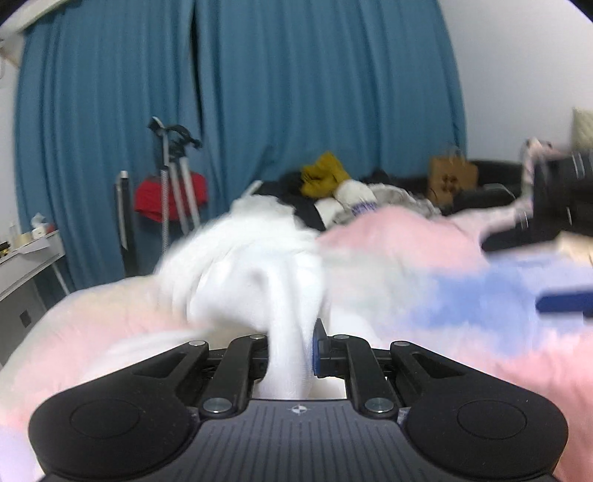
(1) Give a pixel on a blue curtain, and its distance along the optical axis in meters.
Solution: <259, 93>, 1.29m
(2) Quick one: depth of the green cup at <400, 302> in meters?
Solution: Not in view.
